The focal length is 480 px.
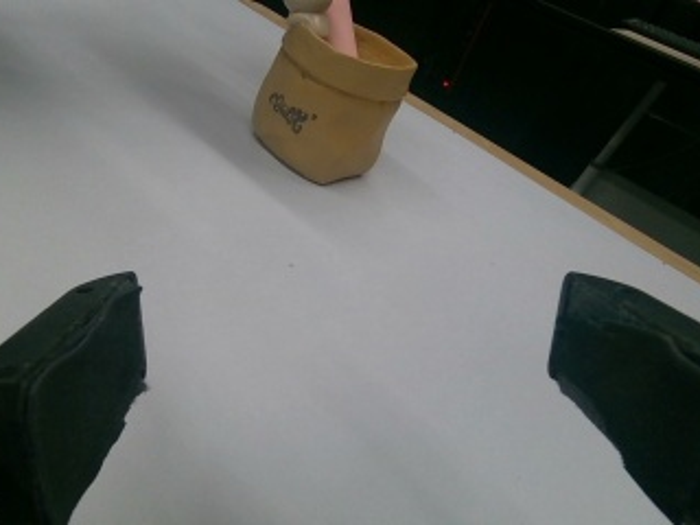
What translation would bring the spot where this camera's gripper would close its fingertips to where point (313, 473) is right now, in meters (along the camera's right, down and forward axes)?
(-0.010, 0.061, 0.037)

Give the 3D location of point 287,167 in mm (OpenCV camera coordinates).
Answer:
(-39, -59, 293)

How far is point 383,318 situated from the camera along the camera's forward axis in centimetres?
21.9

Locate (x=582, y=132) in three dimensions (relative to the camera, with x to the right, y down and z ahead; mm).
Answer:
(714, -402, 1531)

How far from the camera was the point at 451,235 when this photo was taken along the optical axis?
0.301 m

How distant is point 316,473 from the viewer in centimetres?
15.1

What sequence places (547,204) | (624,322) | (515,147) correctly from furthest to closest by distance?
1. (515,147)
2. (547,204)
3. (624,322)

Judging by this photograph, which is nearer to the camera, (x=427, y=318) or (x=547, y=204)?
(x=427, y=318)

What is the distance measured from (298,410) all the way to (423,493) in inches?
1.94

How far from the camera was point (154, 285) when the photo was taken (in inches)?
7.22

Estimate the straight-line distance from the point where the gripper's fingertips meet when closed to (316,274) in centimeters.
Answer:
11.3

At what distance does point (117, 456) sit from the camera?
13.1 centimetres

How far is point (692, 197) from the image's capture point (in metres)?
1.462

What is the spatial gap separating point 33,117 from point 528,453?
0.286 meters

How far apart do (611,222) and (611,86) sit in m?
1.204

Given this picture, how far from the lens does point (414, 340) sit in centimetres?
21.5

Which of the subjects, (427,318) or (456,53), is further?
(456,53)

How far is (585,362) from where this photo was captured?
0.293 ft

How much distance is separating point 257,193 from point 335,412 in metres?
0.136

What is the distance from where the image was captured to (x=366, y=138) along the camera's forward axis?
0.282 meters

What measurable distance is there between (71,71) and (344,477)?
0.976 ft

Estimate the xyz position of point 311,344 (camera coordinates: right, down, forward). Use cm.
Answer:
(-1.6, 3.3, 19.1)

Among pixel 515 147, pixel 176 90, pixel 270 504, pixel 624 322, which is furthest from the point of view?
pixel 515 147

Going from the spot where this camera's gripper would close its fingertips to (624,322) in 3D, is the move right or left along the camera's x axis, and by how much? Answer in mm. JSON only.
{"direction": "right", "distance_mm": 46}

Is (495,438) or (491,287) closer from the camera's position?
(495,438)

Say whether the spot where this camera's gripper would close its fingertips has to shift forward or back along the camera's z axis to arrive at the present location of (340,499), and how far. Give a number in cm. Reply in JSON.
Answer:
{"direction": "forward", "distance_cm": 3.4}
